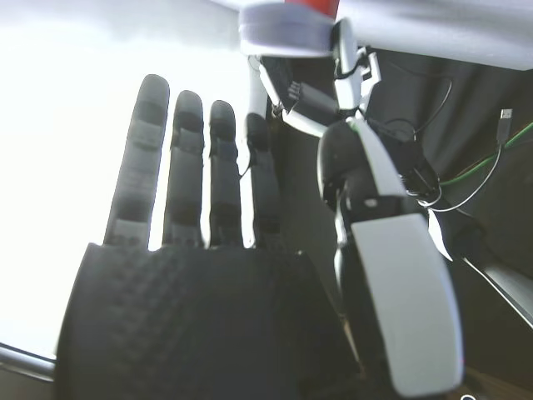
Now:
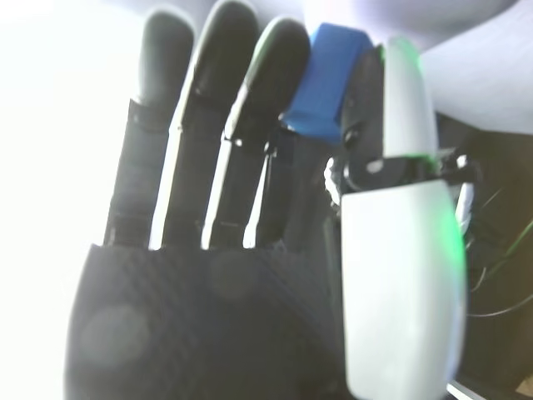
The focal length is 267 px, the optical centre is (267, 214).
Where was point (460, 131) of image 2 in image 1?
[504, 72]
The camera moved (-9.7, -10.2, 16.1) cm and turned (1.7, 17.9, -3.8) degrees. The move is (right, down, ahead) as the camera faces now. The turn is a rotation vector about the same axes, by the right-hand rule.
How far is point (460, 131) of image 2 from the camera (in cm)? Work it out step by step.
Same point in image 1: (504, 72)
Lens distortion: too large to triangulate
Depth by eye ≈ 69.6 cm
